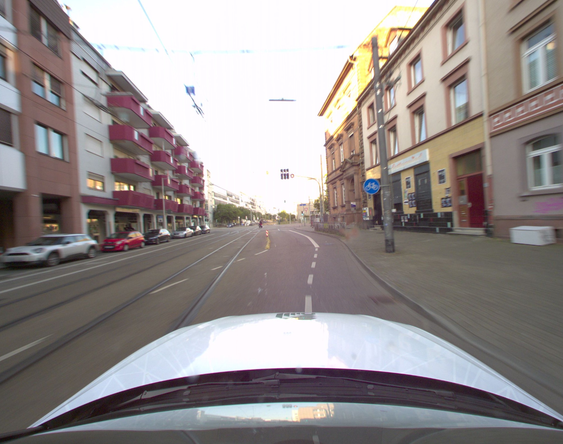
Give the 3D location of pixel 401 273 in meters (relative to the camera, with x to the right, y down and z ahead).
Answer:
(3.05, 1.28, 6.00)

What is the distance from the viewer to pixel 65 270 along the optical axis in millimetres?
11136

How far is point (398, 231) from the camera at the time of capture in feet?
51.9

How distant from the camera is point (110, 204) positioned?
20085mm

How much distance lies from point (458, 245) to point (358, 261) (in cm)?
401

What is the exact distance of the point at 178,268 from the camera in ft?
29.7

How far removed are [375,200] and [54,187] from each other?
21839 mm

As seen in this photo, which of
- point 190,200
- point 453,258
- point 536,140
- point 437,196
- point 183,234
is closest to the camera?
point 453,258

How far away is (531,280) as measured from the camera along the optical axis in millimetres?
4433

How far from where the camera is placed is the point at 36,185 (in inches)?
561

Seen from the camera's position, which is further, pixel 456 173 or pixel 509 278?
pixel 456 173

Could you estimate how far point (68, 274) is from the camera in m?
9.81

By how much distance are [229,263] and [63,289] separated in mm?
4642

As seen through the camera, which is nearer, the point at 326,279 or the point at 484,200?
the point at 326,279

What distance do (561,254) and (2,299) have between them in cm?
1448

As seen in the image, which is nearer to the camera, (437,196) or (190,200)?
(437,196)

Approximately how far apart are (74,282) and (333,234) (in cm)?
1682

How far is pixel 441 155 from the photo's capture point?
469 inches

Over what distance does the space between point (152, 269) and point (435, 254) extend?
33.0ft

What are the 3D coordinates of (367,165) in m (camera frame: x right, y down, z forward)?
(7.40, -4.76, 20.26)

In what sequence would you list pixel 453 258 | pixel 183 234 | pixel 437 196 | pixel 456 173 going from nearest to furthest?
pixel 453 258, pixel 456 173, pixel 437 196, pixel 183 234

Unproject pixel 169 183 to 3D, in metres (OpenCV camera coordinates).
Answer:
(-13.63, -4.62, 30.33)

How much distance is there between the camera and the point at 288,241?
58.2 ft
